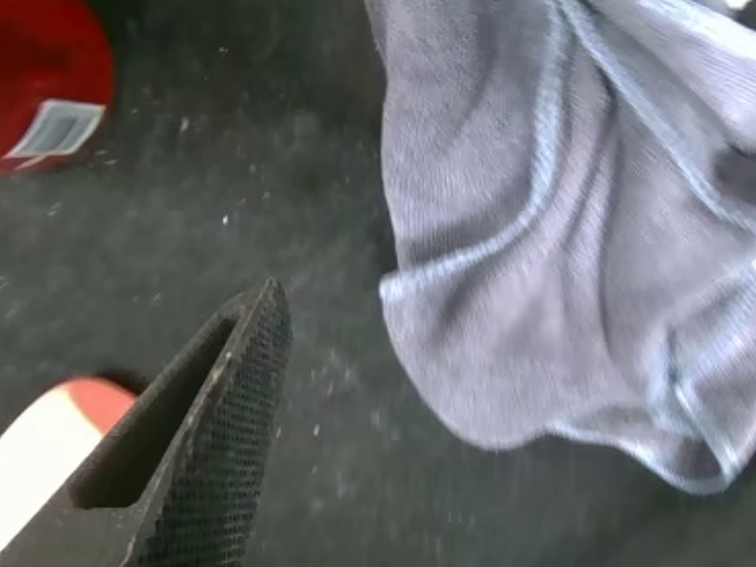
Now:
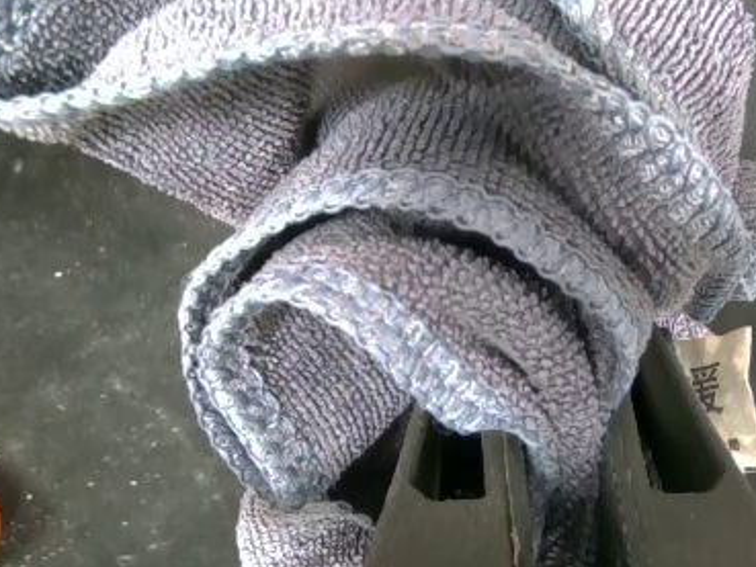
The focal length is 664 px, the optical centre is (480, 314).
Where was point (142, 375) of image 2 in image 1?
[312, 320]
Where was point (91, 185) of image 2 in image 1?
[251, 133]
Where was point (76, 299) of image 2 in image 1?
[249, 248]
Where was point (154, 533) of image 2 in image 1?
[341, 474]
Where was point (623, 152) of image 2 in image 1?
moved
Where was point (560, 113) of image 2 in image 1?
moved
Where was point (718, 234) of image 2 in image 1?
moved
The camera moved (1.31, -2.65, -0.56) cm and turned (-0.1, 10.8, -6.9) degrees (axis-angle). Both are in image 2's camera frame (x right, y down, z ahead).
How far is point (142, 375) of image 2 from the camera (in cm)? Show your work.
In image 1: (312, 320)
Lens distortion: small
Corrected for the turn = (312, 320) rotated by (0.1, -10.8, 6.9) degrees = (171, 290)
Disparity in y = 290 - 375 = -85 px
Pixels from centre = 290 - 314 = -24 px
Depth = (focal length * move down - pixels from centre * move ahead) / disparity = (664 * (-2.65) - (-24) * (-0.56)) / (-85) = (-1759.6 - 13.44) / (-85) = -1773.04 / (-85) = 20.9 cm
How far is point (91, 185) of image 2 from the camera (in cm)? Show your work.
In image 1: (251, 133)
Lens distortion: small
Corrected for the turn = (251, 133) rotated by (0.1, -10.8, 6.9) degrees = (126, 80)
Disparity in y = 80 - 185 = -105 px
Pixels from centre = 80 - 314 = -234 px
Depth = (focal length * move down - pixels from centre * move ahead) / disparity = (664 * (-2.65) - (-234) * (-0.56)) / (-105) = (-1759.6 - 131.04) / (-105) = -1890.64 / (-105) = 18.0 cm
